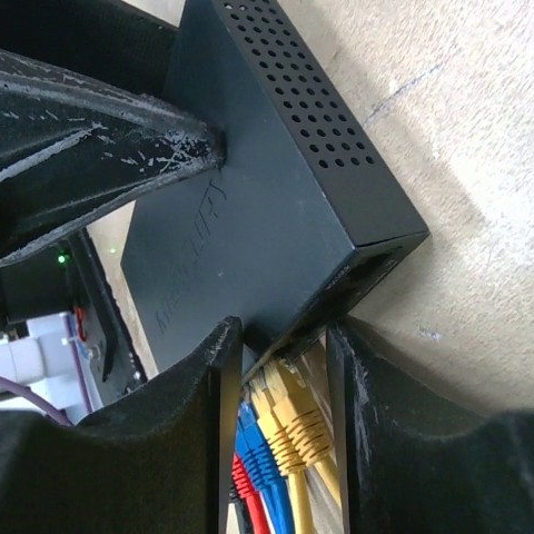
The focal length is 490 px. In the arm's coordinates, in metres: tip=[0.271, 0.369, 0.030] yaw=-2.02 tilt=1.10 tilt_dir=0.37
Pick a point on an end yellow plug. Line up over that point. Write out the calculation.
End yellow plug: at (298, 417)
Going straight down, the gripper lands at: (283, 359)
Offset right in the image ~ 0.005 m
Offset up in the image ~ -0.018 m
Image right, in the arm's axes = (cos(yaw), sin(yaw)) = (cos(-2.02), sin(-2.02)) = (-0.434, -0.901)
Image up, in the arm's axes = (-sin(yaw), cos(yaw)) = (0.901, -0.434)
Move = offset right * image right + offset up * image up = 0.005 * (-0.434, -0.901) + (-0.018) * (0.901, -0.434) = (-0.018, 0.003) m
New position = tip + move = (0.271, 0.369) + (-0.018, 0.003) = (0.253, 0.372) m
Distance to move = sqrt((-0.018)**2 + 0.003**2) = 0.018 m
Lined up before the move (within 0.02 m)? 0.018 < 0.02, so yes
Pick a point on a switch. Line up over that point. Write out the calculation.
Switch: at (254, 221)
Going straight down, the gripper lands at: (283, 359)
Offset right in the image ~ 0.002 m
Offset up in the image ~ 0.042 m
Image right, in the arm's axes = (cos(yaw), sin(yaw)) = (cos(-2.02), sin(-2.02)) = (-0.434, -0.901)
Image up, in the arm's axes = (-sin(yaw), cos(yaw)) = (0.901, -0.434)
Move = offset right * image right + offset up * image up = 0.002 * (-0.434, -0.901) + 0.042 * (0.901, -0.434) = (0.037, -0.020) m
New position = tip + move = (0.271, 0.369) + (0.037, -0.020) = (0.308, 0.349) m
Distance to move = sqrt(0.037**2 + (-0.020)**2) = 0.042 m
Lined up before the move (within 0.02 m)? 0.042 >= 0.02, so no
